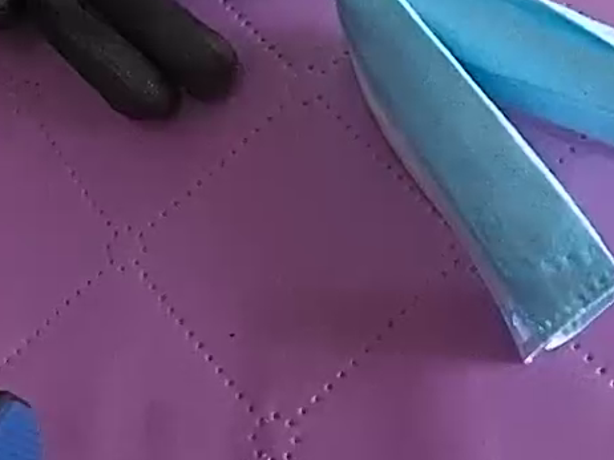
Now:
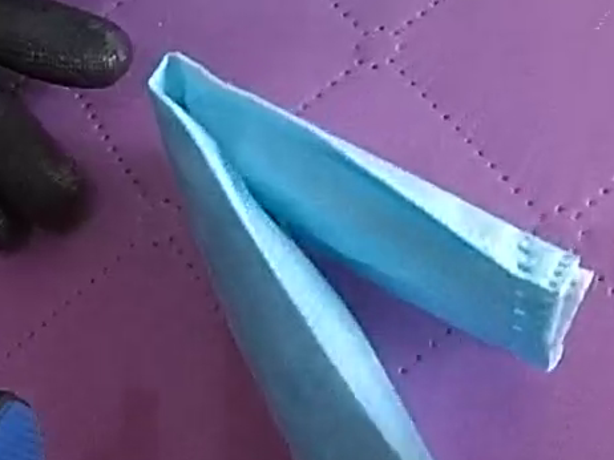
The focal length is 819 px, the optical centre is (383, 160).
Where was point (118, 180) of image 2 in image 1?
[263, 55]
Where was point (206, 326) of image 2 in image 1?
[359, 165]
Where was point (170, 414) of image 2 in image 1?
[331, 243]
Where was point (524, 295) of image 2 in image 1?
out of view
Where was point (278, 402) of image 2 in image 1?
[454, 187]
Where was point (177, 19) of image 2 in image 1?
out of view
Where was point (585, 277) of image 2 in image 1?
out of view
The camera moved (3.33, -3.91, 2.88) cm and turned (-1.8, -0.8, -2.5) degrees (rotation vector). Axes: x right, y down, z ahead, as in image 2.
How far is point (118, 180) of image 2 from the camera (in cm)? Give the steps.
Match in image 1: (263, 55)
Lens distortion: too large to triangulate
Estimated depth ≈ 17.9 cm
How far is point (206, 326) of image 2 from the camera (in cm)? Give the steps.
Match in image 1: (359, 165)
Lens distortion: small
With the camera's turn undone = (359, 165) rotated by (1.8, 0.8, 2.5) degrees = (371, 138)
Parallax in y = 138 − 326 = -188 px
Pixels from centre = 138 − 160 = -22 px
Depth = (focal length × move down − pixels from centre × move ahead) ÷ parallax = (819 × (-3.91) − (-22) × 2.88) ÷ (-188) = (-3202.29 − (-63.36)) ÷ (-188) = -3138.93 ÷ (-188) = 16.7 cm
